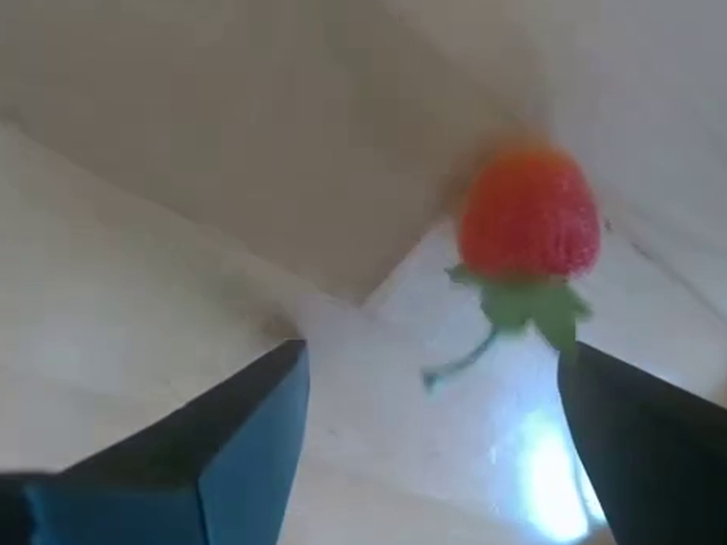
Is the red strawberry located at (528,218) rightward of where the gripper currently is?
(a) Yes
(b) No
(a) Yes

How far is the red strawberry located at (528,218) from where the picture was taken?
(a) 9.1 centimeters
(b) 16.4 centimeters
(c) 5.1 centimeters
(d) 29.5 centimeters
(a) 9.1 centimeters

